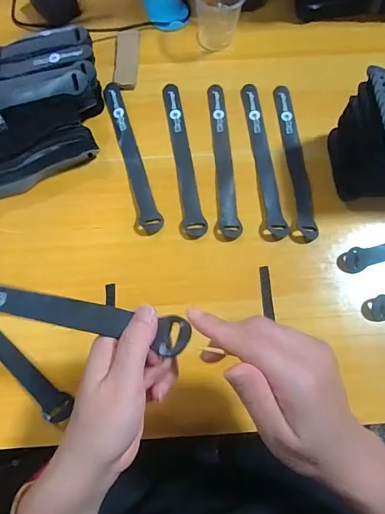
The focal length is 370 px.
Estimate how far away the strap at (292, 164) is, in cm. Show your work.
Edges: (282, 86), (310, 242)
Actual span ≈ 18.6 cm
Span in the image = √((310 − 282)² + (242 − 86)²) = 158 px
Distance from the camera = focal length × actual span ÷ span in the image = 370 × 18.6 ÷ 158 = 43.6 cm
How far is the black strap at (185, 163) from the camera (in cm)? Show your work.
Edges: (174, 84), (195, 239)
Actual span ≈ 18.2 cm
Span in the image = √((195 − 174)² + (239 − 84)²) = 156 px
Distance from the camera = focal length × actual span ÷ span in the image = 370 × 18.2 ÷ 156 = 43.2 cm
